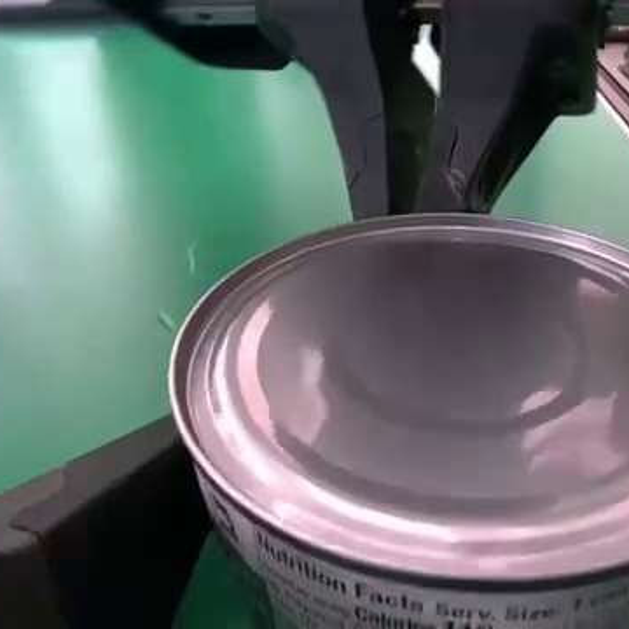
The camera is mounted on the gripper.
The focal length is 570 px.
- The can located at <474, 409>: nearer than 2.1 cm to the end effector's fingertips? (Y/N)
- N
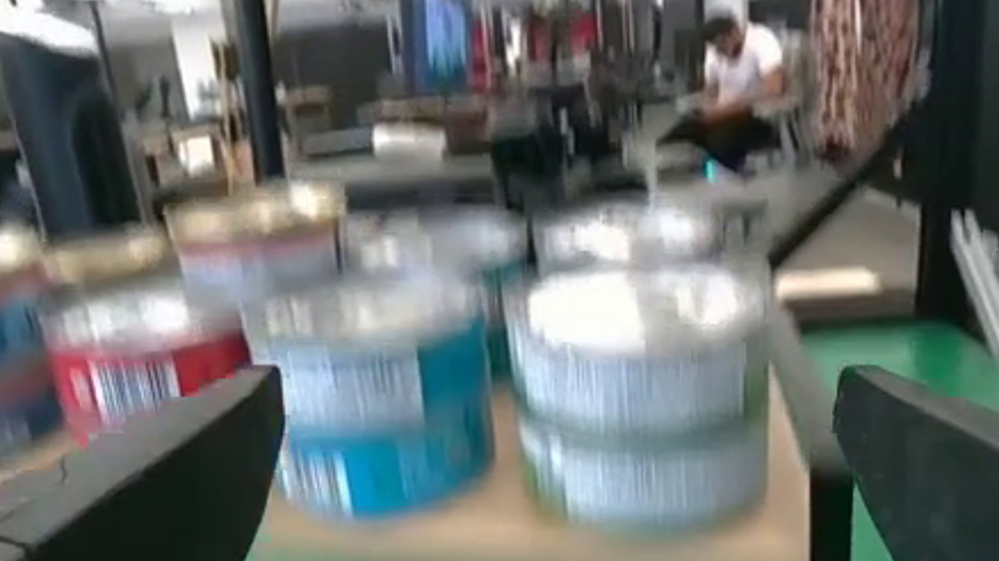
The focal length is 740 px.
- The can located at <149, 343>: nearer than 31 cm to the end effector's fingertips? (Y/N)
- Y
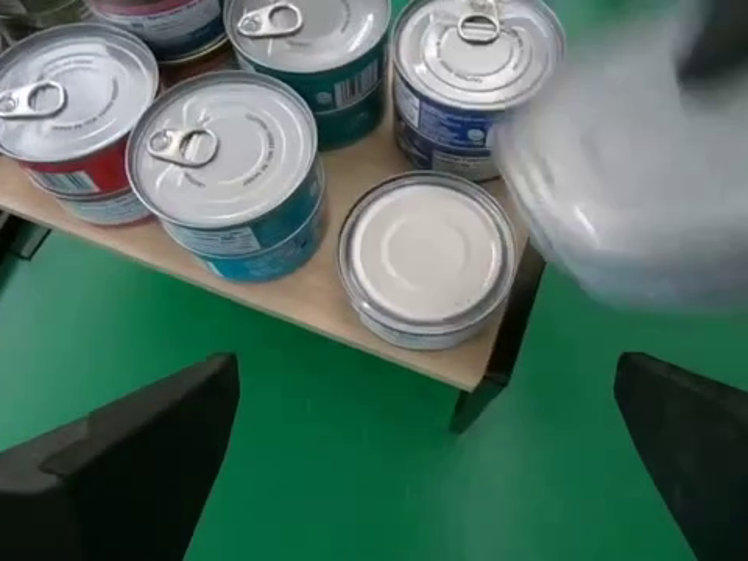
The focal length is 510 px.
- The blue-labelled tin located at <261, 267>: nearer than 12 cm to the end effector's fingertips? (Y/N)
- N
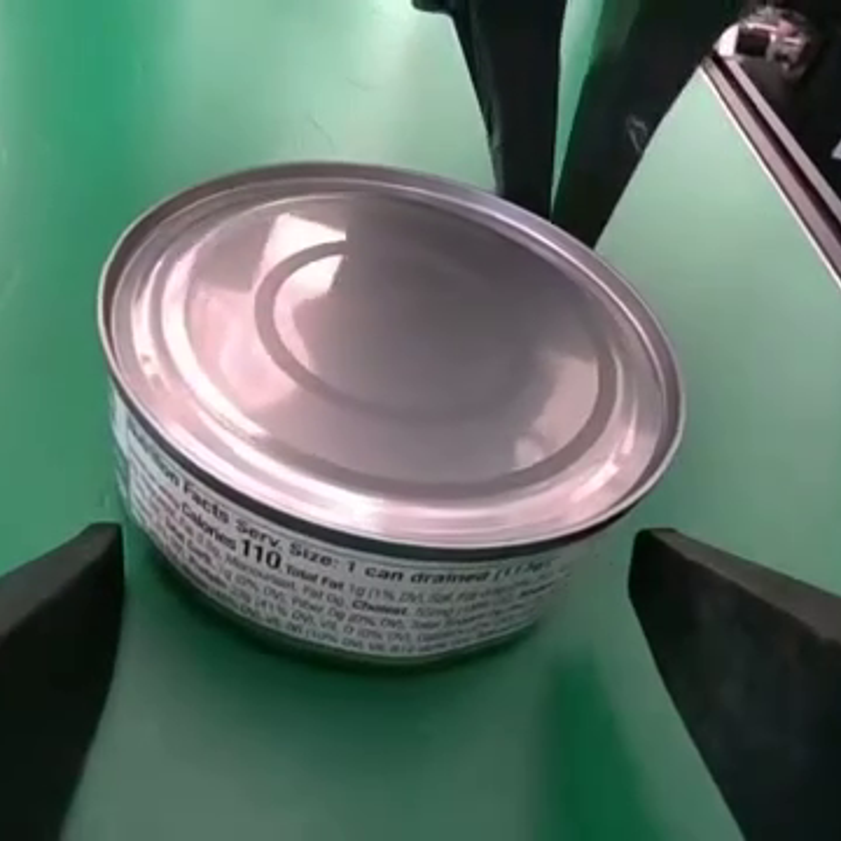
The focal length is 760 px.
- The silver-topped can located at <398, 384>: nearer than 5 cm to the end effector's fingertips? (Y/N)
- Y
